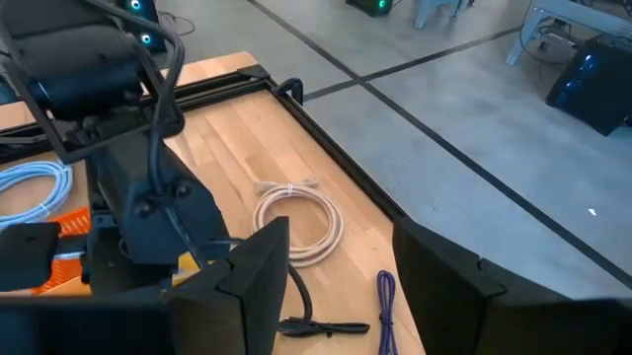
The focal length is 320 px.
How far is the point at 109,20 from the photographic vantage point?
0.697ft

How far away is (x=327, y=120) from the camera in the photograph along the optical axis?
2.06 meters

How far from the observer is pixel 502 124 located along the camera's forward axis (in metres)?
2.16

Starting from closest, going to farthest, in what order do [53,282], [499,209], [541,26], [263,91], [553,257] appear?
[53,282], [263,91], [553,257], [499,209], [541,26]

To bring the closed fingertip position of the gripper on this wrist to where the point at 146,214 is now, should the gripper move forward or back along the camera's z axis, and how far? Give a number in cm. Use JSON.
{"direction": "forward", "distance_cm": 7.6}

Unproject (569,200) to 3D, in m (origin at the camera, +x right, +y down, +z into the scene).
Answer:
(1.390, 0.136, 1.729)

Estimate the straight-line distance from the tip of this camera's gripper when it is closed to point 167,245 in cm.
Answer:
13.8

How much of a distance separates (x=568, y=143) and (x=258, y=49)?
2.35 metres

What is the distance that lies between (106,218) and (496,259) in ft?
5.27

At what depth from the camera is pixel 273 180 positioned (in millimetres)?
576

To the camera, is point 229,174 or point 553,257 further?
point 553,257

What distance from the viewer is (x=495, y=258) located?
1457 mm

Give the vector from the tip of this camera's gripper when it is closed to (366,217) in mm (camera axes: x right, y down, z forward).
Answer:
(77, 51, 426)

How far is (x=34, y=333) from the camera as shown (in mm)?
34

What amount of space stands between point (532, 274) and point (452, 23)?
279.2 centimetres

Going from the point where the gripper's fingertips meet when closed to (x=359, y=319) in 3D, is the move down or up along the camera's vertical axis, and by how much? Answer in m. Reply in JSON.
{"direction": "down", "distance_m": 0.172}

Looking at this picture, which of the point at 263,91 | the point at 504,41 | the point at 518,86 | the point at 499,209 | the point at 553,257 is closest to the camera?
the point at 263,91

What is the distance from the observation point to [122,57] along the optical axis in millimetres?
199

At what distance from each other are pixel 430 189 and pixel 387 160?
0.29 meters

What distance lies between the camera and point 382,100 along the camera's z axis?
2274 mm

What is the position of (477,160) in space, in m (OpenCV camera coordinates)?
(0.973, -0.092, 1.901)

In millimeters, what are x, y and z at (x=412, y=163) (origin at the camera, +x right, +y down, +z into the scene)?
(566, -72, 1849)

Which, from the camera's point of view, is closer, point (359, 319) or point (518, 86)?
point (359, 319)

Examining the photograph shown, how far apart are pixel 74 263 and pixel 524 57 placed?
3.48 m

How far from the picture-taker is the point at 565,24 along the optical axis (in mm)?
2749

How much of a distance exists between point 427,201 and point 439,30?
7.479 feet

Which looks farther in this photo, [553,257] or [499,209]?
[499,209]
